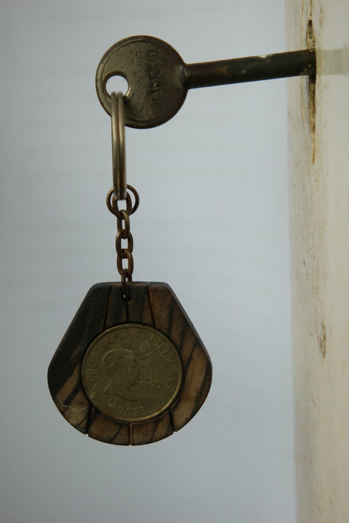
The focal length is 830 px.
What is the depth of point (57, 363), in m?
0.23
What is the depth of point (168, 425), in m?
0.23
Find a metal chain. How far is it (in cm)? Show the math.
Location: (124, 236)
Opposite edges: (126, 300), (127, 185)
Size in pixels = sqrt((127 - 126)**2 + (300 - 185)**2) = 115 px
Physical size ~ 3.1 cm
Depth = focal length * physical size / size in pixels = 830 * 3.1 / 115 = 22.4 cm
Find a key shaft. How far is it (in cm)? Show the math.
Location: (250, 69)
Opposite edges: (184, 77), (315, 61)
Size in pixels = sqrt((315 - 184)**2 + (77 - 61)**2) = 132 px
Physical size ~ 3.4 cm
Depth = focal length * physical size / size in pixels = 830 * 3.4 / 132 = 21.4 cm
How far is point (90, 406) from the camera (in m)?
0.23
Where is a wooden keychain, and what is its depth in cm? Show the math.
Location: (129, 343)
Opposite edges: (118, 92), (134, 443)
Size in pixels = sqrt((134 - 118)**2 + (443 - 92)**2) = 351 px
Physical size ~ 9.6 cm
Depth = focal length * physical size / size in pixels = 830 * 9.6 / 351 = 22.7 cm
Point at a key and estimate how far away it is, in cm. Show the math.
Location: (177, 77)
Opposite edges: (96, 85), (314, 63)
Size in pixels = sqrt((314 - 96)**2 + (85 - 63)**2) = 219 px
Physical size ~ 5.7 cm
Depth = focal length * physical size / size in pixels = 830 * 5.7 / 219 = 21.6 cm
